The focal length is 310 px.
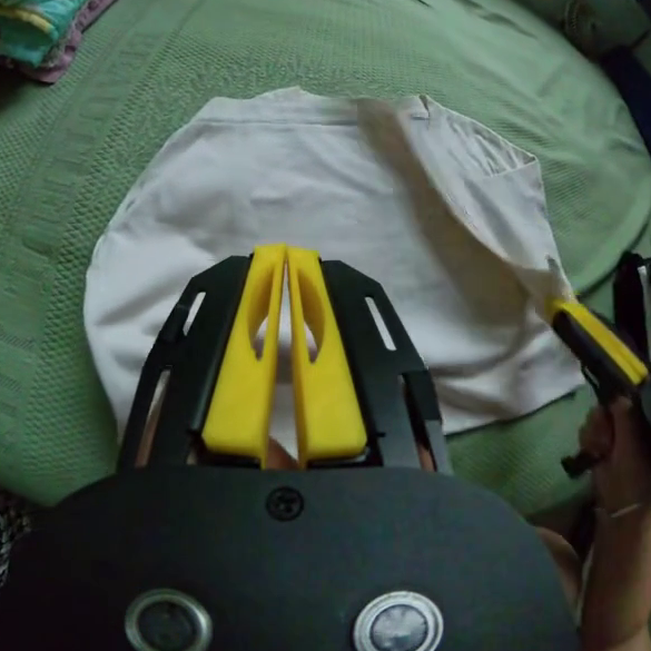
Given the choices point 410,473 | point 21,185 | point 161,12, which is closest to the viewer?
point 410,473

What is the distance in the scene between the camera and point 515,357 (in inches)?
12.66

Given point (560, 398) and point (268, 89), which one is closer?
point (268, 89)

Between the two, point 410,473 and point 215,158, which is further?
point 215,158

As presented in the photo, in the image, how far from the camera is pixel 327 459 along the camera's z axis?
0.069 metres

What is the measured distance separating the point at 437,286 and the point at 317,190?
14.5cm

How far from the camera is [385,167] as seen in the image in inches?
10.99

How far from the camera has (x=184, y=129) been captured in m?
0.222

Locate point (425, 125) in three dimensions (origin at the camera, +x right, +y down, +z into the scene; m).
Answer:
(0.120, -0.220, 0.297)

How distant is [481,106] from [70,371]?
591 millimetres

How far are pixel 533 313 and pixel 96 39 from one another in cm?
63.5

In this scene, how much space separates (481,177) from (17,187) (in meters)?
0.508

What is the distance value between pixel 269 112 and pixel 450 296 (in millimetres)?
252

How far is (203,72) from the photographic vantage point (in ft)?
0.799

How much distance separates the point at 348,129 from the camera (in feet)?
0.893

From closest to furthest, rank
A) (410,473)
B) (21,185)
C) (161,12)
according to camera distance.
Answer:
(410,473), (21,185), (161,12)

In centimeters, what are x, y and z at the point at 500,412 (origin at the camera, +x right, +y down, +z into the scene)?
(19.0, 9.9, 31.2)

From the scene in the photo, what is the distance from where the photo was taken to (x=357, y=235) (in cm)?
26.4

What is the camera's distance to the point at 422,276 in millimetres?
286

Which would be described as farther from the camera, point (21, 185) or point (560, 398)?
point (560, 398)

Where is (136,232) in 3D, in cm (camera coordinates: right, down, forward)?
(-15.1, -7.1, 21.2)

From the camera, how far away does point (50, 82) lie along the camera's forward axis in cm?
18.8

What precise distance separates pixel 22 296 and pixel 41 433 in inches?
4.61
